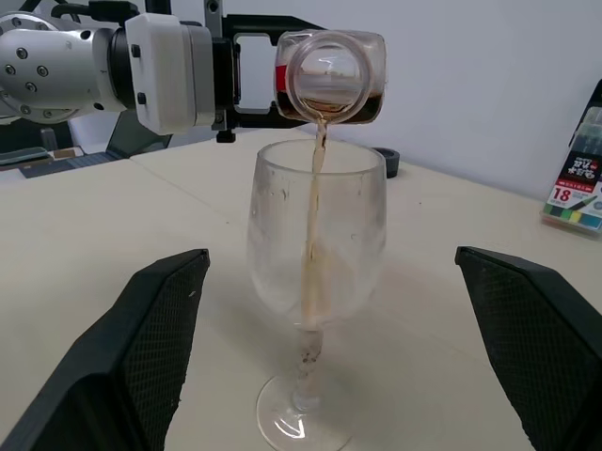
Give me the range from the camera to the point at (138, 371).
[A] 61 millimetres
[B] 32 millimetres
A
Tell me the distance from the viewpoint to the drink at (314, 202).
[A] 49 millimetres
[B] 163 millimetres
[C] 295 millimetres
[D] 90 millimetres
B
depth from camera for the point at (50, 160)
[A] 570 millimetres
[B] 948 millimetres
B
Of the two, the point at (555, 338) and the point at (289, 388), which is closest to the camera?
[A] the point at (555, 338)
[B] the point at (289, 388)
A
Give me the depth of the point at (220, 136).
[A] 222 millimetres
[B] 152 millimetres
A
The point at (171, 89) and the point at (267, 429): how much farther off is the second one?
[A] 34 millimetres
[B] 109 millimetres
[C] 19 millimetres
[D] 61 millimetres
D
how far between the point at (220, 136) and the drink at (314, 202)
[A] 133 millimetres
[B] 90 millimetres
B
